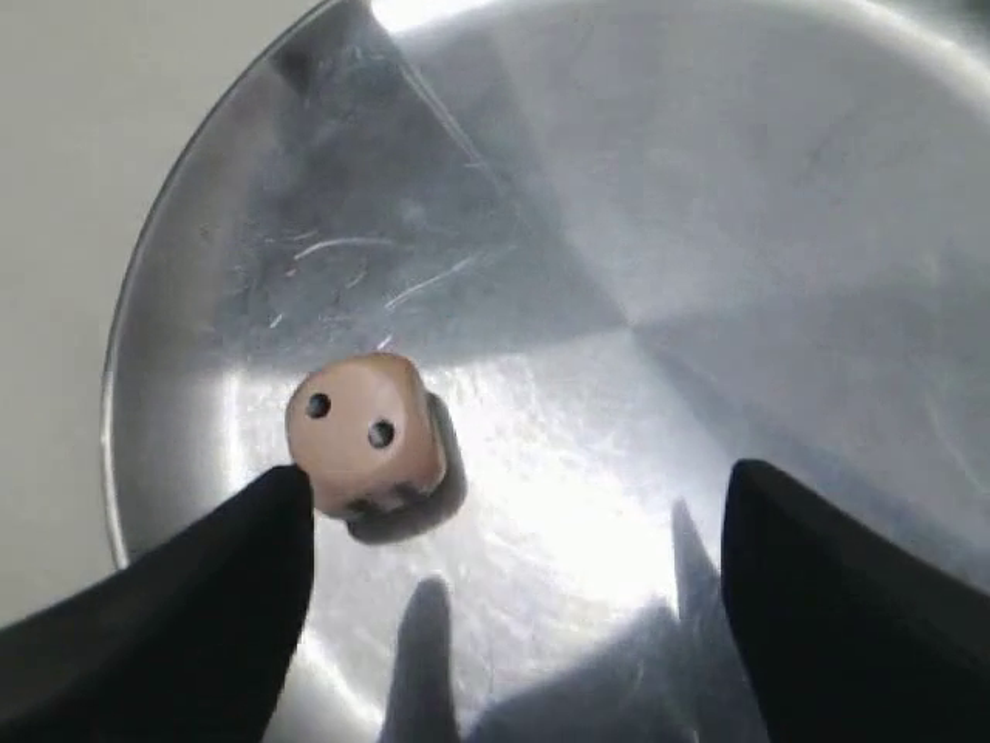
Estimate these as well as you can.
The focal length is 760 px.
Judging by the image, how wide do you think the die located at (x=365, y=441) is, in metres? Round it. It's about 0.03 m across.
